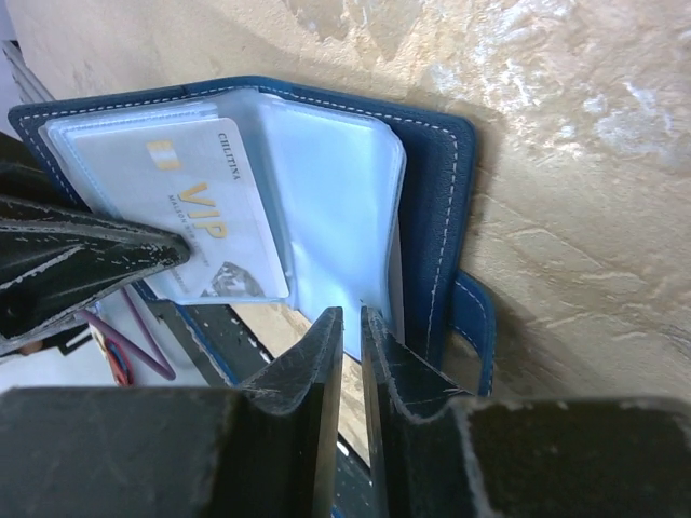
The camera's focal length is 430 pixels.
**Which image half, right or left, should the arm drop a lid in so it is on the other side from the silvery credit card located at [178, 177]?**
right

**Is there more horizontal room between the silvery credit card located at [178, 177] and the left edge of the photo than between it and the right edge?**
no

